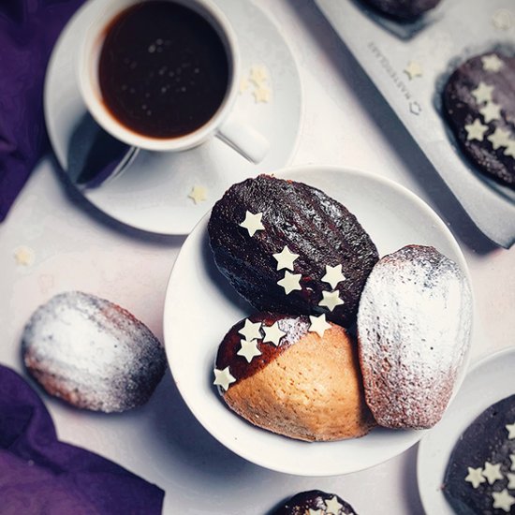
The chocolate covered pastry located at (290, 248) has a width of 5.6 centimetres.
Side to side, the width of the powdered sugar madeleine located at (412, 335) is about 4.6 centimetres.
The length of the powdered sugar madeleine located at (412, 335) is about 7.4 centimetres.
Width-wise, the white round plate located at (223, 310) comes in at 13.4 centimetres.
